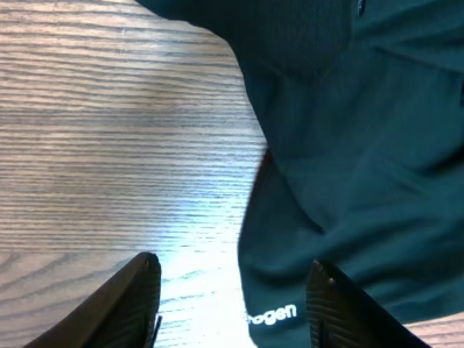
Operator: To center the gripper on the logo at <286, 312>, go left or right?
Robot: Hmm, right.
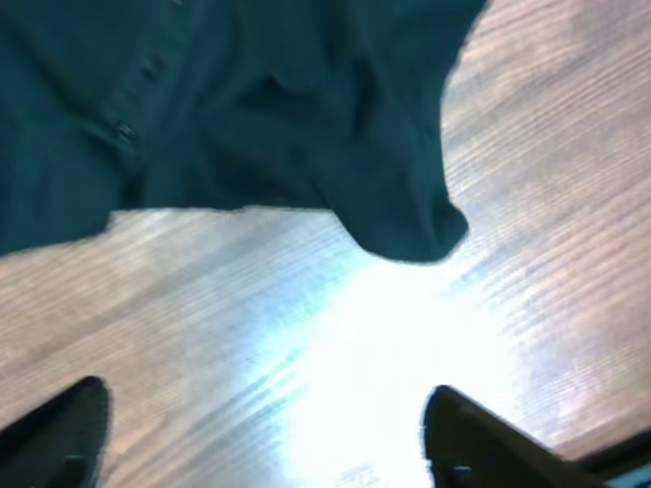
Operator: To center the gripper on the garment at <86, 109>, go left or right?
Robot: Hmm, left.
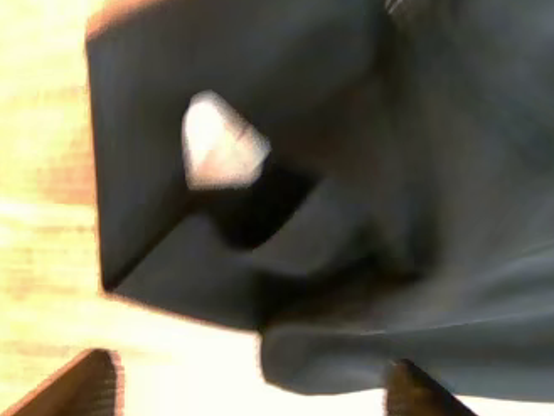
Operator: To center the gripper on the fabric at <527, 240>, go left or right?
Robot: Hmm, right.
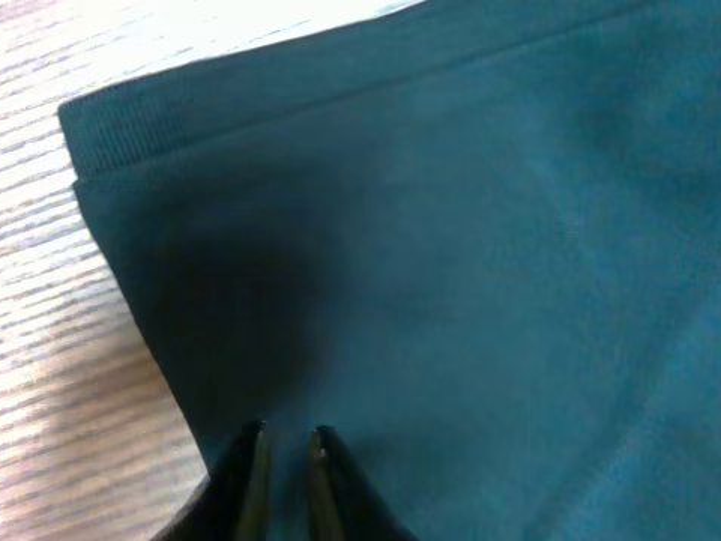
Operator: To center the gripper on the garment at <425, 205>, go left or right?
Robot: Hmm, right.
